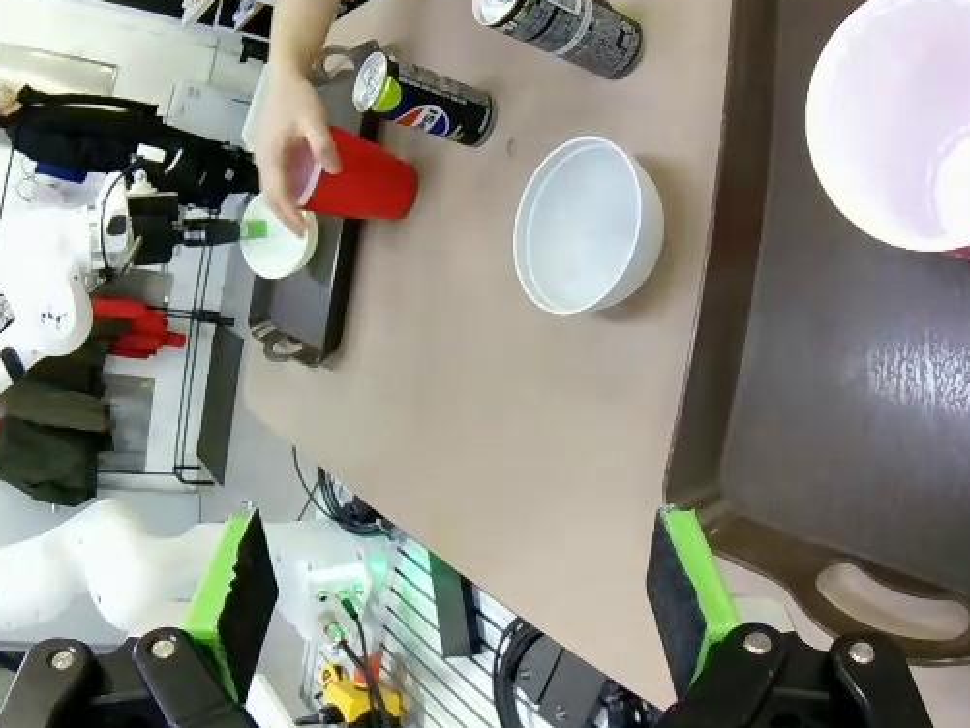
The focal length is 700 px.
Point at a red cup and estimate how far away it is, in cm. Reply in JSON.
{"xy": [374, 186], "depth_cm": 64.1}
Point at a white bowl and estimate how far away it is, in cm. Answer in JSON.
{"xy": [589, 223], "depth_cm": 47.1}
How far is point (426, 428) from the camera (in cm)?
62.1
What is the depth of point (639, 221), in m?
0.38
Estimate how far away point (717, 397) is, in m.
0.37
